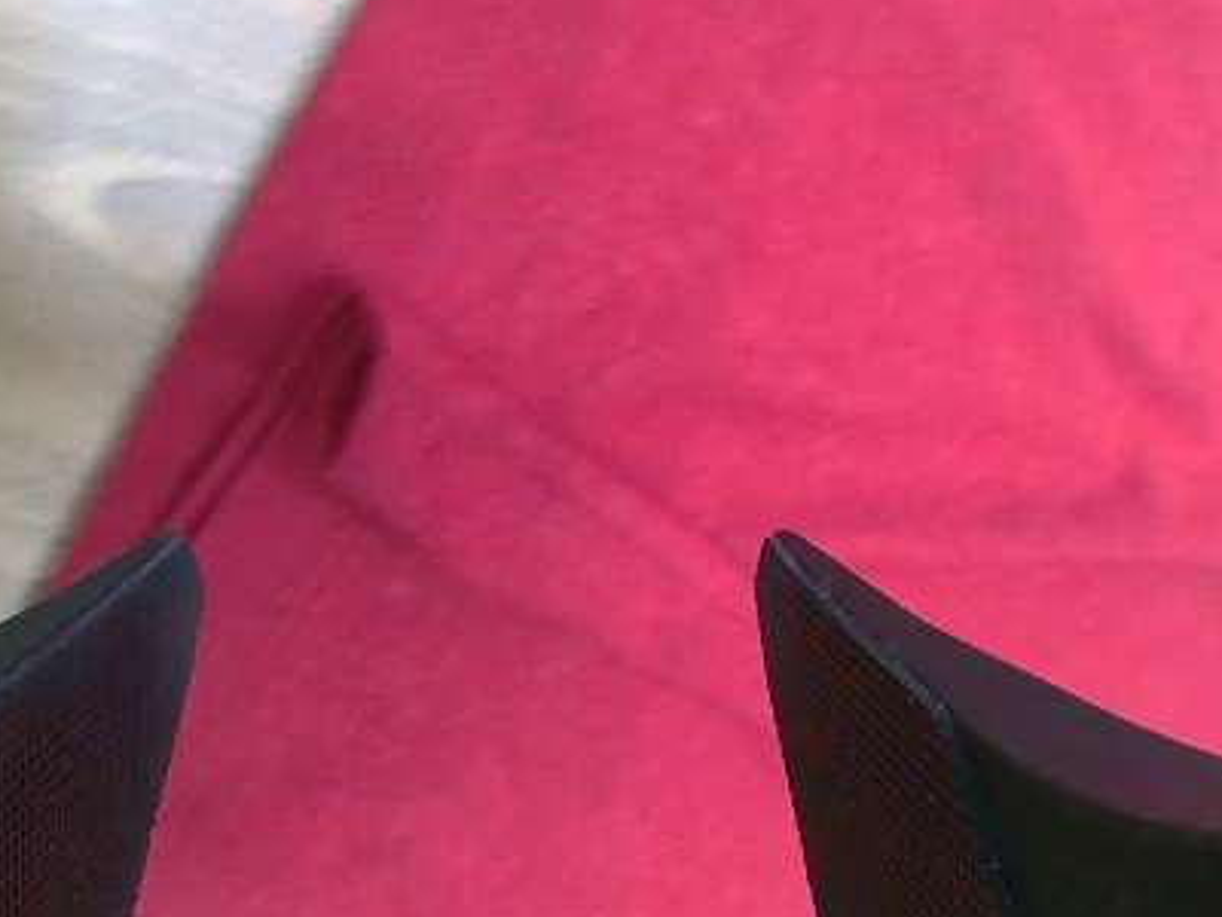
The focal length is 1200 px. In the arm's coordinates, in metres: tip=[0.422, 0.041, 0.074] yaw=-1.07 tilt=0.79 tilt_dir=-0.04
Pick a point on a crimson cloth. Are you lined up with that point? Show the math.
Crimson cloth: at (902, 114)
Going straight down, the gripper lands at: (328, 456)
Error right in the image ~ 0.119 m
Error up in the image ~ 0.056 m
Image right, in the arm's axes = (cos(yaw), sin(yaw)) = (cos(-1.07), sin(-1.07)) = (0.480, -0.877)
Image up, in the arm's axes = (-sin(yaw), cos(yaw)) = (0.877, 0.480)
Move = error right * image right + error up * image up = 0.119 * (0.480, -0.877) + 0.056 * (0.877, 0.480) = (0.106, -0.077) m
Target = tip + move = (0.422, 0.041) + (0.106, -0.077) = (0.528, -0.036) m
Length of the move = sqrt(0.106**2 + (-0.077)**2) = 0.131 m
Lined up (within 0.02 m)? 0.131 >= 0.02, so no
